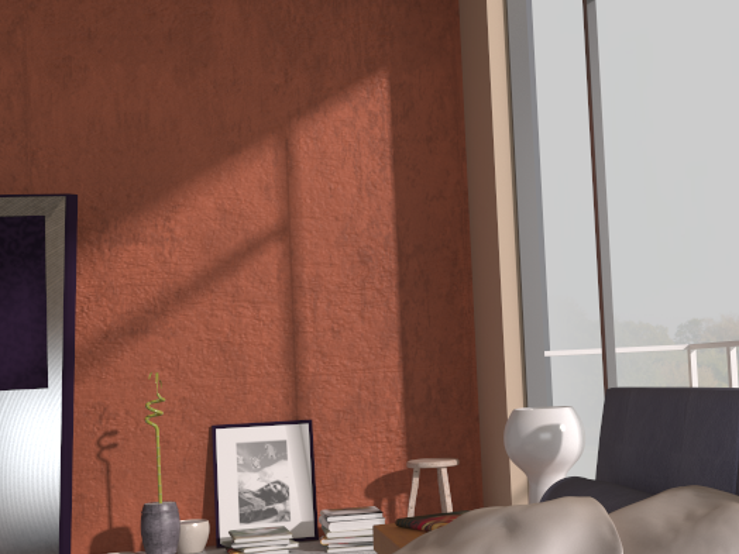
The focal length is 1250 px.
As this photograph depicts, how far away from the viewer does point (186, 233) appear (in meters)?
5.92

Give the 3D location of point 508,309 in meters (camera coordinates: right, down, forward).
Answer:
(0.61, 0.14, 5.49)

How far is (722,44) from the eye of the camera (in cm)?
2210

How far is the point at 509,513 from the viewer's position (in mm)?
2136

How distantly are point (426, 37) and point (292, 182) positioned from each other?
3.22ft

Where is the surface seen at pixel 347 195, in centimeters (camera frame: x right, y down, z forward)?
(-10, -39, 603)

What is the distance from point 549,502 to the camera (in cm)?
213

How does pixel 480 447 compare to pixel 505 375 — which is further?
pixel 480 447

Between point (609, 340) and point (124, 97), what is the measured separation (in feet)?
8.78

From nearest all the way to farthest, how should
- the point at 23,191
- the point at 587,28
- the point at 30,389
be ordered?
the point at 587,28, the point at 30,389, the point at 23,191

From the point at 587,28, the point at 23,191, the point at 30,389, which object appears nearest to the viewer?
the point at 587,28

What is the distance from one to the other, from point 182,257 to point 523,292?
161 cm

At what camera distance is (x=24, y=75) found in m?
5.88

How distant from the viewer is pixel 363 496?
5926 mm

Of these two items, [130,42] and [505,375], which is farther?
[130,42]

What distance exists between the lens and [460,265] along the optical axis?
608 cm

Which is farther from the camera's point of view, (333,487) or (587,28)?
(333,487)

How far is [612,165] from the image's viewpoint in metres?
23.1

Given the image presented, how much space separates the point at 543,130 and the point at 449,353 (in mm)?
18387

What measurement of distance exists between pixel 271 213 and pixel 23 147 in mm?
1147

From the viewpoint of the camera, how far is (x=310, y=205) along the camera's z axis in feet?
19.7

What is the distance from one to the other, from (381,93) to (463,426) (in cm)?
166

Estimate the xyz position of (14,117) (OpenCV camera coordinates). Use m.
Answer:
(-1.60, -0.72, 5.86)
